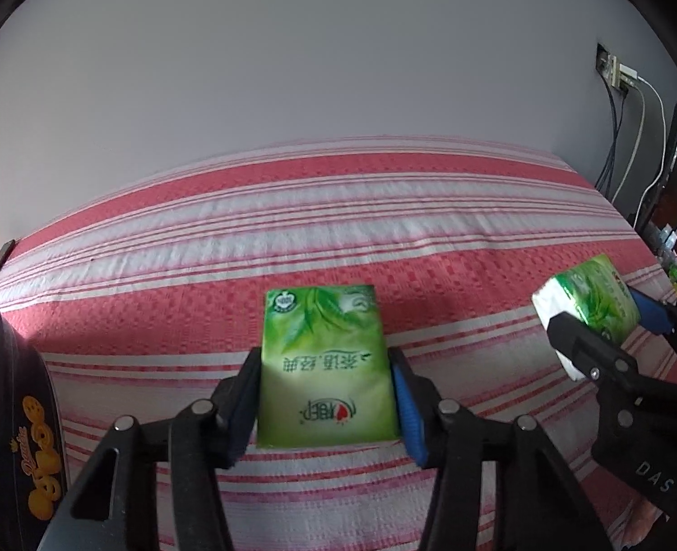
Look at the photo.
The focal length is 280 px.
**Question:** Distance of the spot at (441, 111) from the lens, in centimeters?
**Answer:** roughly 31.3 centimeters

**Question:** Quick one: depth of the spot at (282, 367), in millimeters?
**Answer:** roughly 100 millimeters

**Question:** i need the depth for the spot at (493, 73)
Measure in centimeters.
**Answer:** roughly 26.9 centimeters

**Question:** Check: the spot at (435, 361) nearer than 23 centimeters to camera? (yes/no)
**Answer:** yes

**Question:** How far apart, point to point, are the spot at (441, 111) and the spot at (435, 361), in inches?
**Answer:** roughly 13.3 inches

